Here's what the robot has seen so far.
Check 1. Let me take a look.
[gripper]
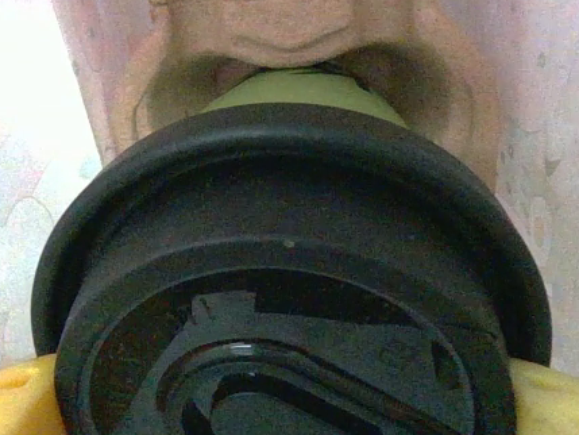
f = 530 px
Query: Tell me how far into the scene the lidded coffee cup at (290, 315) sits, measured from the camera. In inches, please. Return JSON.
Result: {"answer_in": 2.8}
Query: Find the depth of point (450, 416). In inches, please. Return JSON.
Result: {"answer_in": 3.1}
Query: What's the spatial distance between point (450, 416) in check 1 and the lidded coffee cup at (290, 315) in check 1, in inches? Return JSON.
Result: {"answer_in": 1.1}
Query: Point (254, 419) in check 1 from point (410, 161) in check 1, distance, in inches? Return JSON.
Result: {"answer_in": 1.8}
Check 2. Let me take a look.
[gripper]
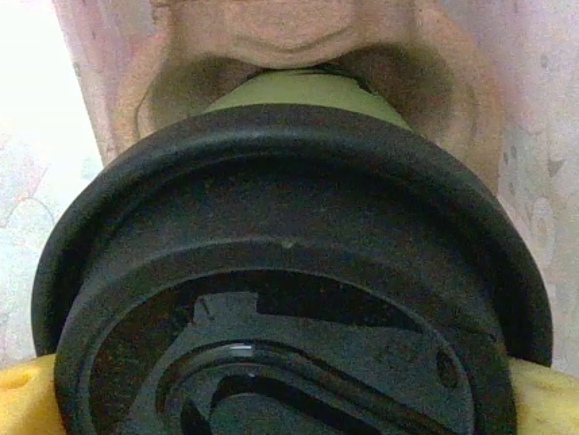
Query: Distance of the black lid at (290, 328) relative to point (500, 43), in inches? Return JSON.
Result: {"answer_in": 5.2}
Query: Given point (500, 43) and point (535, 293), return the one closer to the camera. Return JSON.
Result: {"answer": "point (535, 293)"}
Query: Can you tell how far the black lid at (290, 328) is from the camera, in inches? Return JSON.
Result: {"answer_in": 2.8}
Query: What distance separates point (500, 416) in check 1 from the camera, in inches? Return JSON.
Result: {"answer_in": 3.0}
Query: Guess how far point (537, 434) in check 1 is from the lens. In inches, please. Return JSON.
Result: {"answer_in": 2.9}
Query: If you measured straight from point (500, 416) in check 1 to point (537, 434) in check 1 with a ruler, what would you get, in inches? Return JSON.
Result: {"answer_in": 0.2}
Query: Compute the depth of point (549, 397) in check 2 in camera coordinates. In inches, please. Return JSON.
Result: {"answer_in": 3.0}
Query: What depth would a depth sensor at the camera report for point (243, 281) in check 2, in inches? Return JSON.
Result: {"answer_in": 2.7}
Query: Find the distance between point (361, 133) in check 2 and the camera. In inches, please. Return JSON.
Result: {"answer_in": 2.9}
